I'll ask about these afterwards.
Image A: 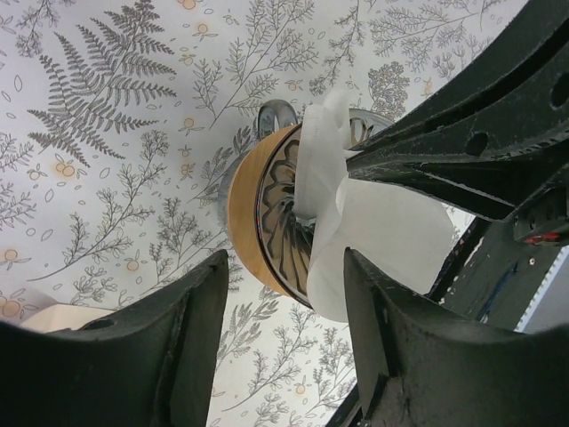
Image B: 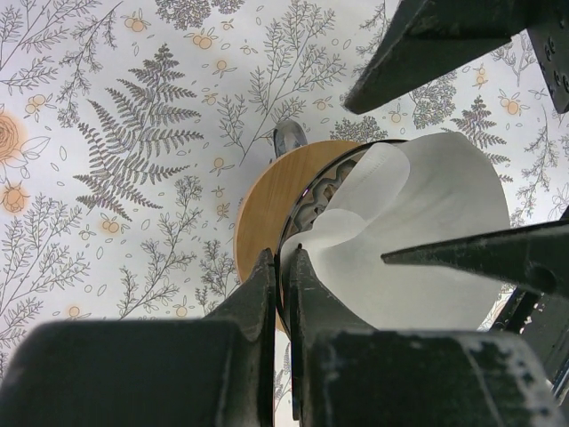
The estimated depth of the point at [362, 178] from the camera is 5.5 inches.
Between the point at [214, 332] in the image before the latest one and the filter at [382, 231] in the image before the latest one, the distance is 4.3 inches.
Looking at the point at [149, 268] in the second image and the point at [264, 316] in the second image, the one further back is the point at [149, 268] in the second image.
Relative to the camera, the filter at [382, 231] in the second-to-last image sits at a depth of 7.5 inches.
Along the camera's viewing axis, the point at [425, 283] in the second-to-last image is 7.5 inches out.
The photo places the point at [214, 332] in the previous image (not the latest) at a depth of 4.8 inches.
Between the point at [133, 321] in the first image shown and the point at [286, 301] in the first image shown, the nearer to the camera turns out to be the point at [133, 321] in the first image shown.
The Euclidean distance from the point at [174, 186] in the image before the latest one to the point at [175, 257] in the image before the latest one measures 2.5 inches.
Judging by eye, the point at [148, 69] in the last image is 12.0 inches from the camera.
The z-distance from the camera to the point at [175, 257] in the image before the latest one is 12.2 inches.
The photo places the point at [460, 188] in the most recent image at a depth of 5.8 inches.
